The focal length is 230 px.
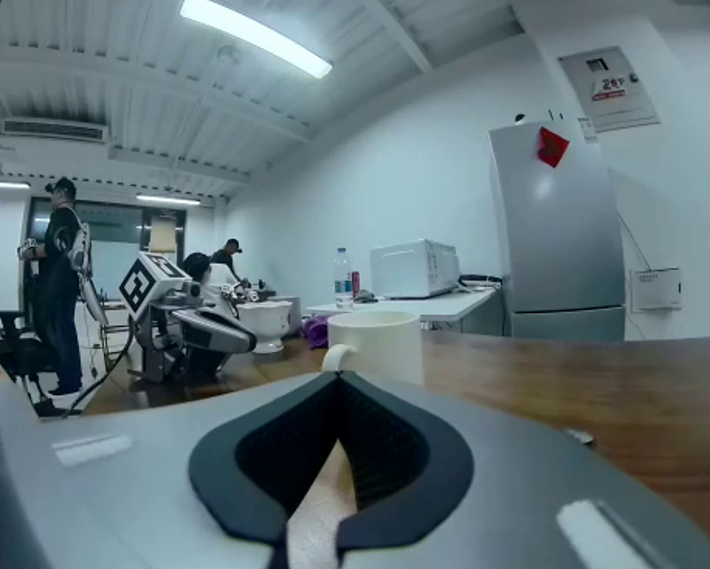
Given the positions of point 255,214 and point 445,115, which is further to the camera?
point 255,214

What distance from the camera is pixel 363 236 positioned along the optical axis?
2.172 m

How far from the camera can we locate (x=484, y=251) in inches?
58.83

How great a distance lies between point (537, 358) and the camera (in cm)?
26.4

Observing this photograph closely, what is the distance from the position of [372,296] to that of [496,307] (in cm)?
78.2

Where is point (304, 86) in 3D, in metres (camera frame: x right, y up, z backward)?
(-0.504, 2.041, -1.895)

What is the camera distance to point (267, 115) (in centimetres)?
218.3

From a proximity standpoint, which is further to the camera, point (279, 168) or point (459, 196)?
point (279, 168)

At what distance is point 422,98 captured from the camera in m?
1.666

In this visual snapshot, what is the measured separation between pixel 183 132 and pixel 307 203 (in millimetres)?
2007

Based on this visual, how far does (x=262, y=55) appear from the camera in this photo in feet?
4.757

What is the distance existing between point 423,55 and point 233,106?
1.972 meters

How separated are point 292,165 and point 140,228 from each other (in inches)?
131.13

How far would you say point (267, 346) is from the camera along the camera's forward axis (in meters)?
0.392

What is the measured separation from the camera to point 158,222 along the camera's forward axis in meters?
3.612

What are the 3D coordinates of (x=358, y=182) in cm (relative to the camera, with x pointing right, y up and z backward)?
(4.4, 100.6, -216.8)

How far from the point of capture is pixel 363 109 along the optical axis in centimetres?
207.5

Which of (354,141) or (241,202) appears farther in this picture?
(241,202)

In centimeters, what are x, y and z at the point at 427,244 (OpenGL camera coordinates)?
(29.6, 16.2, -92.8)

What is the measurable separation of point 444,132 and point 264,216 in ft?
8.885

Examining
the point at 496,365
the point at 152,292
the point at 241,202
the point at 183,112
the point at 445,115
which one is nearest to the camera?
the point at 152,292

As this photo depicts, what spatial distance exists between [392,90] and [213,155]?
2792 millimetres

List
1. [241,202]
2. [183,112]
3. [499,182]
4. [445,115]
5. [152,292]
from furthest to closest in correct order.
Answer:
1. [241,202]
2. [183,112]
3. [445,115]
4. [499,182]
5. [152,292]
